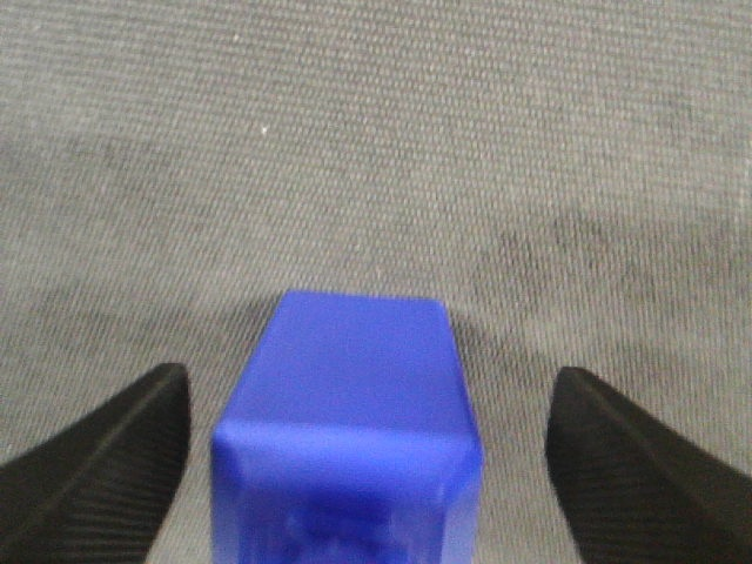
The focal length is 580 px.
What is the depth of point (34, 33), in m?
0.155
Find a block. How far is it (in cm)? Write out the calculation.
Pixel: (354, 401)
Edge pixels: (215, 427), (476, 427)
Apparent size = 476 - 215 = 261 px
Physical size ≈ 4.4 cm
Distance = focal length × physical size / apparent size = 580 × 4.4 / 261 = 9.8 cm
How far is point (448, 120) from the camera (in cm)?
15.6
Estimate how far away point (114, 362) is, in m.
0.177
